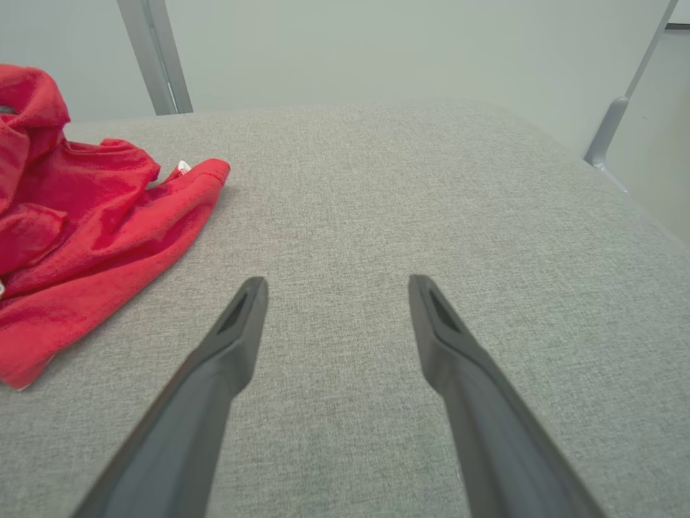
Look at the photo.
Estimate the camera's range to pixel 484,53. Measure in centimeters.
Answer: 67.7 centimeters.
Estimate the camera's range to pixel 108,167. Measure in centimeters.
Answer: 21.9 centimeters.
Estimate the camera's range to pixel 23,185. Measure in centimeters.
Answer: 18.1 centimeters.
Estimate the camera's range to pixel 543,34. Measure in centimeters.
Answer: 67.8 centimeters.
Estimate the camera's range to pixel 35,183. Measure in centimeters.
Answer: 18.6 centimeters.
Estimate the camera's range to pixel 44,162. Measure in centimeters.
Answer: 19.1 centimeters.
